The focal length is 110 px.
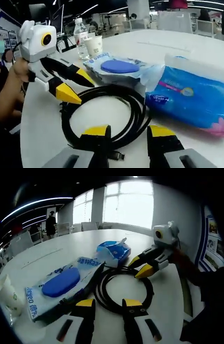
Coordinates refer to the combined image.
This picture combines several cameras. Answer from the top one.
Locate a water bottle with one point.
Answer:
(80, 31)

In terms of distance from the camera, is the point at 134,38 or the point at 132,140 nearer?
the point at 132,140

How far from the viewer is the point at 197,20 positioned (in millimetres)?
1488

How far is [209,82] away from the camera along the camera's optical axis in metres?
0.091

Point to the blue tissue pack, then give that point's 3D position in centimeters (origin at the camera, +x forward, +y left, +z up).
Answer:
(198, 94), at (9.8, -10.4, -1.5)

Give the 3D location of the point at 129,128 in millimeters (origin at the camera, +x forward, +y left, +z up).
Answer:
(131, -22, -58)

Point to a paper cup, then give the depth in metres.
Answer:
[93,46], 0.354 metres

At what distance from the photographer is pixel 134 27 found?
2.553 meters

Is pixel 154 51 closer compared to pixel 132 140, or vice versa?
pixel 132 140

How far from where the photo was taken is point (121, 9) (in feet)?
13.949

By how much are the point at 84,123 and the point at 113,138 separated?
0.184ft

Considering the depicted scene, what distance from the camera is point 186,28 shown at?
41.07 inches

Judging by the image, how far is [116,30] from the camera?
434.7 centimetres

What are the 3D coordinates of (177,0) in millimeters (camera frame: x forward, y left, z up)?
(1899, -1783, 2404)

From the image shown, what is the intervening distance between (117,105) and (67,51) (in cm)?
71.5

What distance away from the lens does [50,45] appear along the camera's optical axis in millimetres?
184

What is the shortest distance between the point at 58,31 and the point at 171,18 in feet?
4.591

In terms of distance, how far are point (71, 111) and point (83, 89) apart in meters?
0.075

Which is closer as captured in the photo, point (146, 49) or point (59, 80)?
point (59, 80)

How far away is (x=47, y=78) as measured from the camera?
0.166 metres
